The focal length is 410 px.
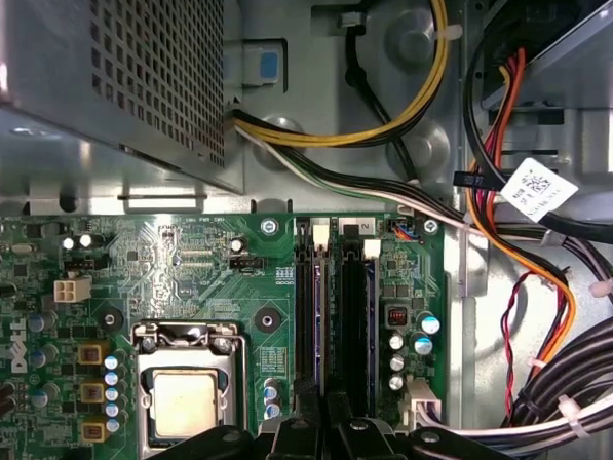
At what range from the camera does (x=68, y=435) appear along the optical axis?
19.0cm

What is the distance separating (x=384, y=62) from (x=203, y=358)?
161 millimetres

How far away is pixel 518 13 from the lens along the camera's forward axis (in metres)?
0.12

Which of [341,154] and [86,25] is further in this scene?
[341,154]

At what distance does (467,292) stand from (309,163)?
9.5cm

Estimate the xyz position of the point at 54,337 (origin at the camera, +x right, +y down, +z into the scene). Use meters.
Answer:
(-0.120, 0.051, 0.189)

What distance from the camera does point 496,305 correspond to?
0.20 metres

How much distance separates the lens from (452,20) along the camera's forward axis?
0.19 metres

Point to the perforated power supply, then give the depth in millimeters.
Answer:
(114, 69), 71 millimeters

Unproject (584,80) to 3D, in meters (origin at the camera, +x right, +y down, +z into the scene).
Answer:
(0.101, -0.054, 0.150)

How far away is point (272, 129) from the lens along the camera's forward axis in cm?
16.8

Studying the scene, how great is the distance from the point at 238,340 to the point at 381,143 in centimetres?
10.6

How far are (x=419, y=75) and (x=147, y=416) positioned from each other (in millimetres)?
203

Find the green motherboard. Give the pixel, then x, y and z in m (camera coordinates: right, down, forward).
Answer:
[176, 264], at (-0.061, 0.016, 0.188)

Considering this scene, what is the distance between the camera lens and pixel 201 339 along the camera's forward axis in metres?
0.18

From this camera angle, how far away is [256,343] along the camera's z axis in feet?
0.61

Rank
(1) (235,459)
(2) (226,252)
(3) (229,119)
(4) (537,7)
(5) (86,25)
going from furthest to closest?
1. (2) (226,252)
2. (3) (229,119)
3. (4) (537,7)
4. (1) (235,459)
5. (5) (86,25)

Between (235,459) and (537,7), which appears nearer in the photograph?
(235,459)

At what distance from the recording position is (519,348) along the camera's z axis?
7.87 inches

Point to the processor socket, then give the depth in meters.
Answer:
(186,397), 0.182 meters
